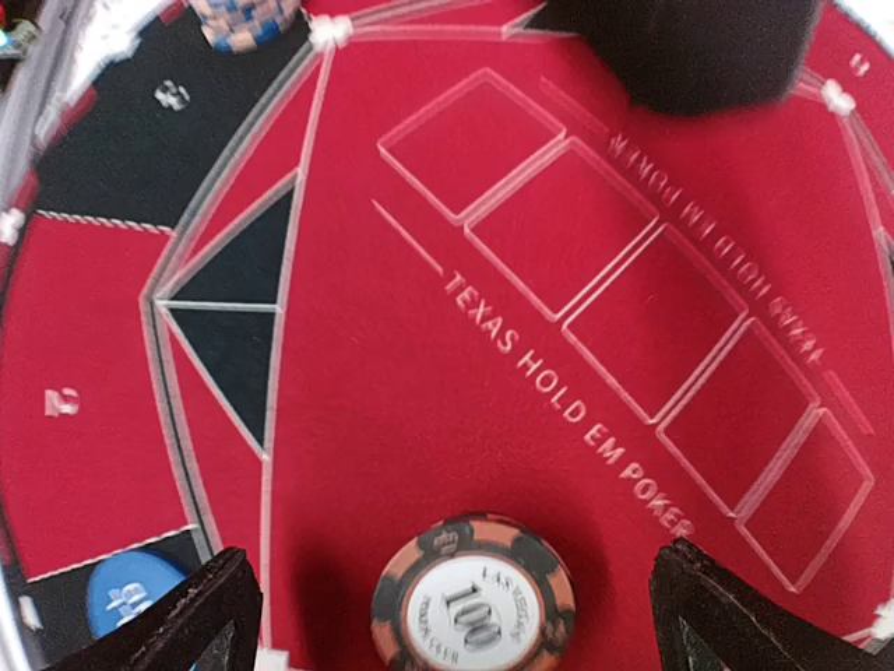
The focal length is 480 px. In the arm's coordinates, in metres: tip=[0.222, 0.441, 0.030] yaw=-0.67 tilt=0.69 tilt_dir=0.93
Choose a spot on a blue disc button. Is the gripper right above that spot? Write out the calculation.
Blue disc button: at (129, 580)
Spot straight below the gripper: (455, 575)
Error right in the picture ≈ -0.096 m
Error up in the picture ≈ -0.015 m
Picture right, in the arm's axes = (cos(yaw), sin(yaw)) = (cos(-0.67), sin(-0.67)) = (0.784, -0.621)
Picture up, in the arm's axes = (-sin(yaw), cos(yaw)) = (0.621, 0.784)
Move = error right × picture right + error up × picture up = -0.096 × (0.784, -0.621) + (-0.015) × (0.621, 0.784) = (-0.085, 0.048) m
Goal = tip + move = (0.222, 0.441) + (-0.085, 0.048) = (0.137, 0.489) m
Distance to move = √((-0.085)² + 0.048²) = 0.098 m
Lined up (within 0.02 m)? 0.098 ≥ 0.02, so no
